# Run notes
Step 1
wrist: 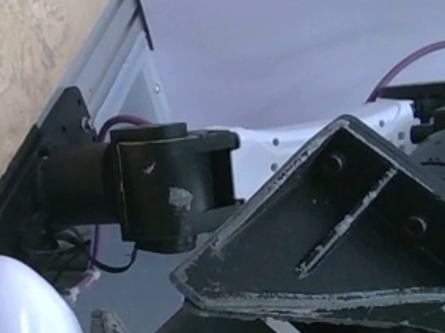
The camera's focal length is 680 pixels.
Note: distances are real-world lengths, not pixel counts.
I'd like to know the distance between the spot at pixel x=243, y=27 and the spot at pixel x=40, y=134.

12.1 inches

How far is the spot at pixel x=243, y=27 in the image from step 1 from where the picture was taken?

29.5 inches

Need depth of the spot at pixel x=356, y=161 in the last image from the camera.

8.5 inches

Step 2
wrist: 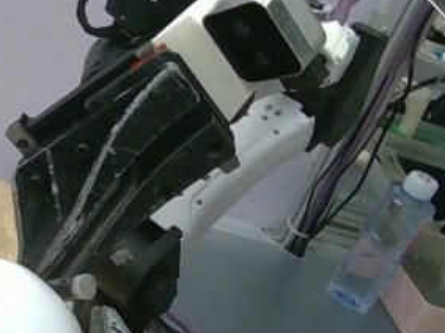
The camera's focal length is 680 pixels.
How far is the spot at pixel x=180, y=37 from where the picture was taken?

12.9 inches

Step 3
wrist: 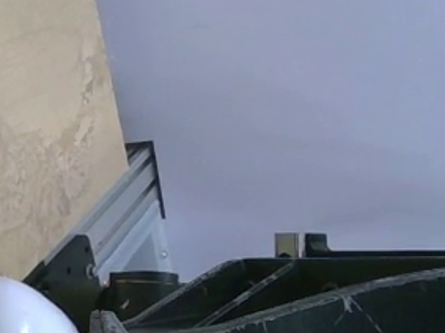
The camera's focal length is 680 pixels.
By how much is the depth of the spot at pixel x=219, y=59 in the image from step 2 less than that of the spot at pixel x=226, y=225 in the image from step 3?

19.1 inches

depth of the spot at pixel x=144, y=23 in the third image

29.5 inches

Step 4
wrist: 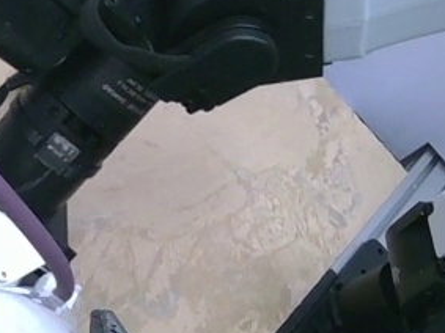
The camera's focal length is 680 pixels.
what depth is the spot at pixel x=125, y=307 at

19.5 inches

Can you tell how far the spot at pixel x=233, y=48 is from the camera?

11.2 inches

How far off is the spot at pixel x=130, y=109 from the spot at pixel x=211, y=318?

10.2 inches

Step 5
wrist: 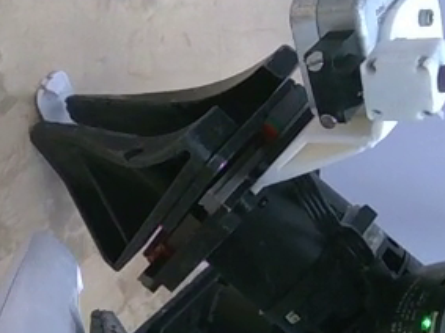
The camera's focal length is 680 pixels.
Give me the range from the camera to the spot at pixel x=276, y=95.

10.1 inches

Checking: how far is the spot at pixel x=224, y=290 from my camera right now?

22.2 inches

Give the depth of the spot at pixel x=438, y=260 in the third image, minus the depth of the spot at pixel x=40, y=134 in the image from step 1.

-12.2 inches

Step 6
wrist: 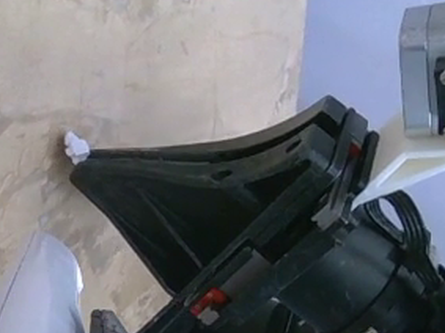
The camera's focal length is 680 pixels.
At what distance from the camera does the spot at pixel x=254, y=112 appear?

24.3 inches

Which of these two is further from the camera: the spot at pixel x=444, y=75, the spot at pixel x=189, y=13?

The spot at pixel x=189, y=13

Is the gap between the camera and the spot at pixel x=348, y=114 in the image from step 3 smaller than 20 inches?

No

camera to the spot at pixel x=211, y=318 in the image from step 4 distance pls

21.2 inches

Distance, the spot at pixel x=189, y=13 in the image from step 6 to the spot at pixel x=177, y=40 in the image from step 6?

1.0 inches

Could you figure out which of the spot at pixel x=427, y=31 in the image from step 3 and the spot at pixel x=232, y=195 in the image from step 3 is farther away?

The spot at pixel x=232, y=195 in the image from step 3

